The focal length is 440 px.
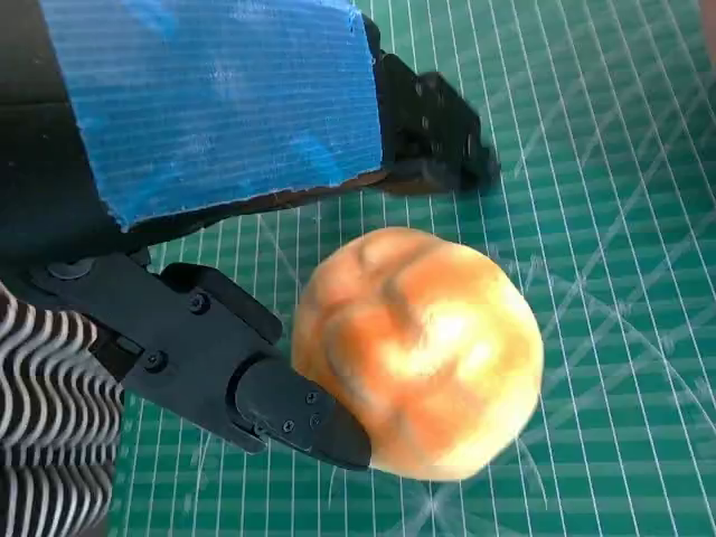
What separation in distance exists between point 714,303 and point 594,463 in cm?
6.4

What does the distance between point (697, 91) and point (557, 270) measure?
0.280ft

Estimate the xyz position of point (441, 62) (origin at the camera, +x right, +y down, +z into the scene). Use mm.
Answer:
(38, -93, 194)

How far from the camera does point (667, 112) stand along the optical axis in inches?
6.28

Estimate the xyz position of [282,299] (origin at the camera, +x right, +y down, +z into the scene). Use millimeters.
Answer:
(-31, 12, 186)

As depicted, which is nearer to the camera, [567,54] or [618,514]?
[618,514]

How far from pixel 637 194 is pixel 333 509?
155mm

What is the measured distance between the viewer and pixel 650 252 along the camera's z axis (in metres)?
0.149

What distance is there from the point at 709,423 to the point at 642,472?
0.081 ft

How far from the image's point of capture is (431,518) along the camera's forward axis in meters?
0.143

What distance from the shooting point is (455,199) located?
177 millimetres

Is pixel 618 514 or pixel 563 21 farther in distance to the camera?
pixel 563 21

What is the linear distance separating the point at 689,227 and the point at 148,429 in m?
0.218

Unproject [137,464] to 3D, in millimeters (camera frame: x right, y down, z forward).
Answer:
(-90, 79, 177)

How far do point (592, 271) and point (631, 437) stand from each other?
0.055 metres

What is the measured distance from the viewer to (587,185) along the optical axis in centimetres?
16.0

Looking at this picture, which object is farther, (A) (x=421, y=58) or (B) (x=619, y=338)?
(A) (x=421, y=58)

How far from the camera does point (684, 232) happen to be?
148mm

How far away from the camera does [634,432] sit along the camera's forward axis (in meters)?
0.135

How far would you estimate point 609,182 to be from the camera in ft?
0.520

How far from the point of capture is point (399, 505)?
0.483 ft
